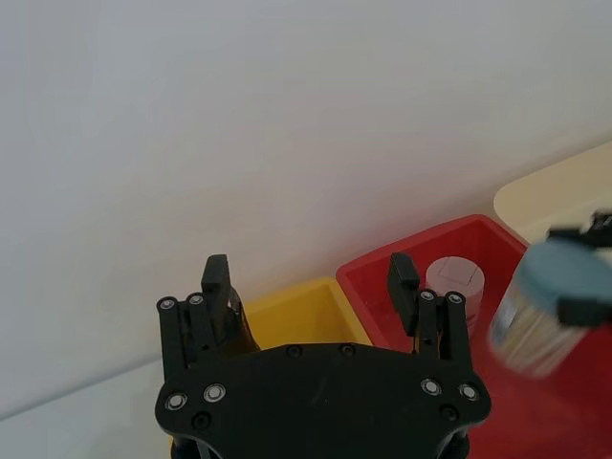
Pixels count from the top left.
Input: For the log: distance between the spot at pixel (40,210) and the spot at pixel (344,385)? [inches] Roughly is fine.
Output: 12 inches
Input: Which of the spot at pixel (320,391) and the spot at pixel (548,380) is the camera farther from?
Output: The spot at pixel (548,380)
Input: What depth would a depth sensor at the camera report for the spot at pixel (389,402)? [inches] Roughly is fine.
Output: 4 inches
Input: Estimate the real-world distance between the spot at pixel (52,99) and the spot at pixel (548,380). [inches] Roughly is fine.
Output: 19 inches
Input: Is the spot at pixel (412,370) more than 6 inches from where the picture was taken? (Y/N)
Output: N
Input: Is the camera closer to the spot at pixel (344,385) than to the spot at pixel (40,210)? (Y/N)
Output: Y
